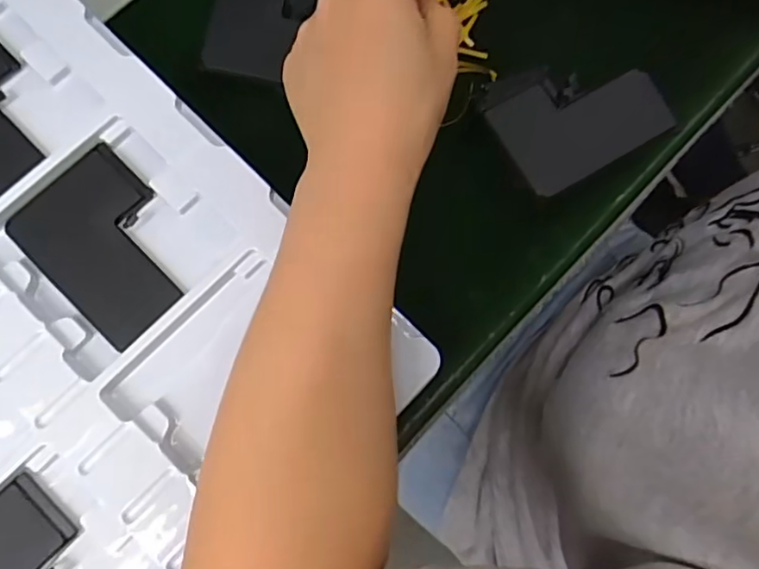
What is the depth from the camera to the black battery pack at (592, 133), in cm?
32.6
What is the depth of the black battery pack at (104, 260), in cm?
29.0
